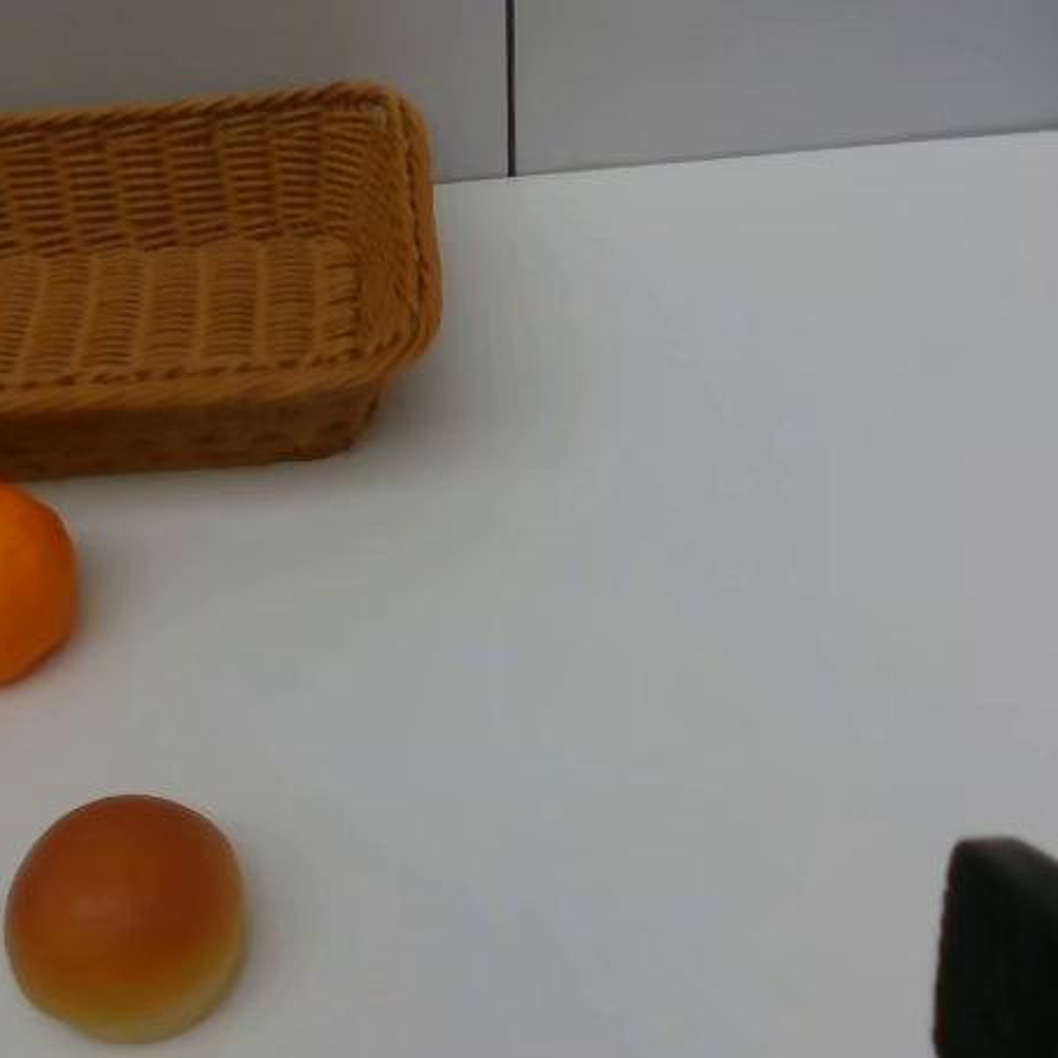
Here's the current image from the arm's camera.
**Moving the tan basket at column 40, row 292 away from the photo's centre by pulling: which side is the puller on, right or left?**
Left

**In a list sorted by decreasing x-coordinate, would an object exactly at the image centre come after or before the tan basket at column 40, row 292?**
Before

